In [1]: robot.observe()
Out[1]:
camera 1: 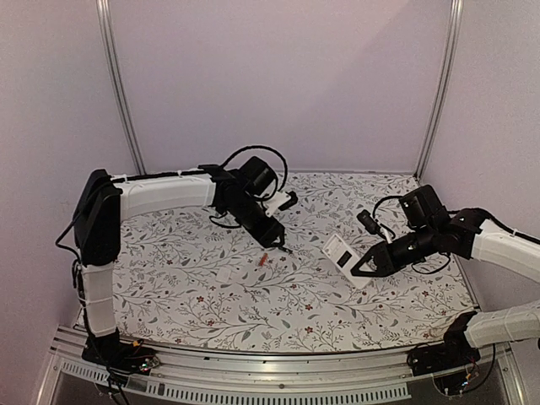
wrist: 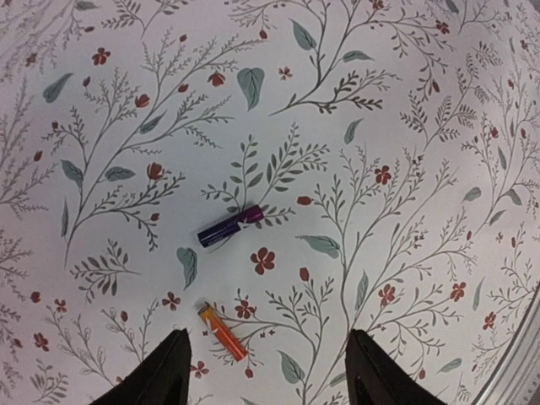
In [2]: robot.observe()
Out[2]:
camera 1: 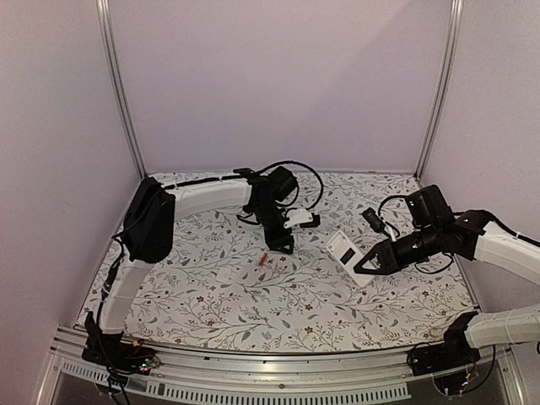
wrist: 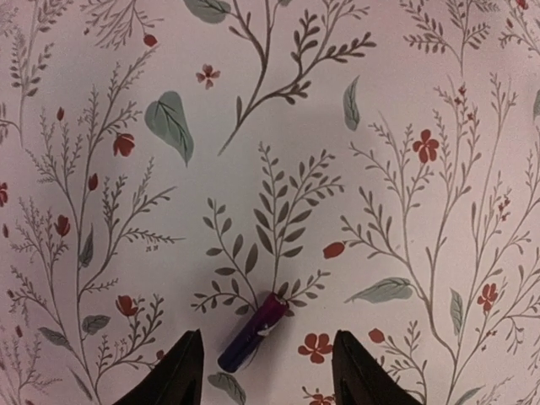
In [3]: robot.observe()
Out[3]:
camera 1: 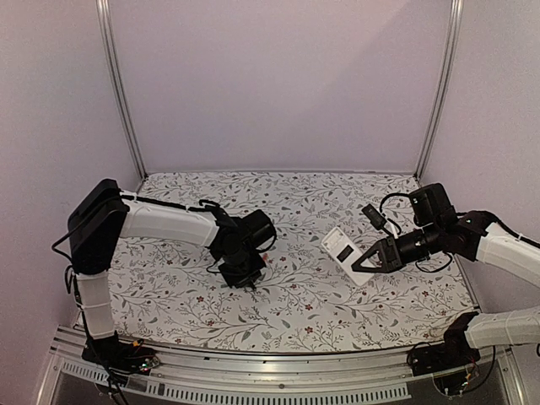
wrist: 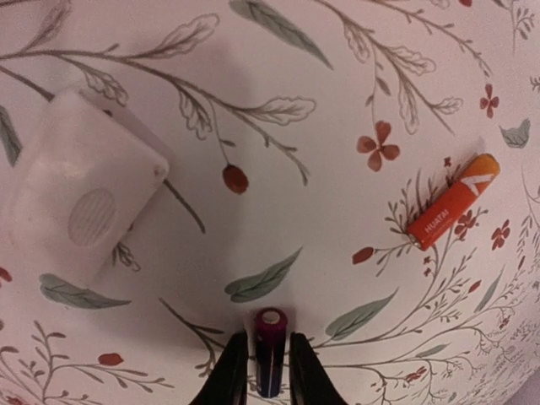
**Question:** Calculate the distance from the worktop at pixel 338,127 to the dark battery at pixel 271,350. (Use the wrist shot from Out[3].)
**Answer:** About 7.3cm apart.

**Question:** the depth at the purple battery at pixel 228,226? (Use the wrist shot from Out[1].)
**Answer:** 17.6cm or so.

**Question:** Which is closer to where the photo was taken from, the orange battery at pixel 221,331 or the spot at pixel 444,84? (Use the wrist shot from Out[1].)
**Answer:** Looks like the orange battery at pixel 221,331.

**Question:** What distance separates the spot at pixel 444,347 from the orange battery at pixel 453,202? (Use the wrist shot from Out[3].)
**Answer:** Close to 10.9cm.

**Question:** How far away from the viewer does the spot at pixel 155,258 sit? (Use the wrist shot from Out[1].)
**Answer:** I'd estimate 17.9cm.

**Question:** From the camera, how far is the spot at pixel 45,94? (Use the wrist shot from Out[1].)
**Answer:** I'd estimate 17.7cm.

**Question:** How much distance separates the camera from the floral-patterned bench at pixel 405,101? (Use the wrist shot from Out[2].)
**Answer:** The camera is 11.4cm from the floral-patterned bench at pixel 405,101.

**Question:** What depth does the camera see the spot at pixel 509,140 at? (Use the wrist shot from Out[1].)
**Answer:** Around 21.5cm.

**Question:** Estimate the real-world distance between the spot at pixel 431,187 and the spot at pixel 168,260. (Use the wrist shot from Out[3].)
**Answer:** Just about 8.7cm.

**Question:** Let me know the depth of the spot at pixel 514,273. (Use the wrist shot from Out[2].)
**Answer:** 11.5cm from the camera.

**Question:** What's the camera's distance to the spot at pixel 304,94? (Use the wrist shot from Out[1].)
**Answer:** It's roughly 19.6cm from the lens.

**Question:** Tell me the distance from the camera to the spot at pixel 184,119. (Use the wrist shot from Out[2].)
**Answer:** About 11.8cm.

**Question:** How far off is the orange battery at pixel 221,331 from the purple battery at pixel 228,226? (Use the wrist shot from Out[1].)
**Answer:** Estimated: 7.0cm.

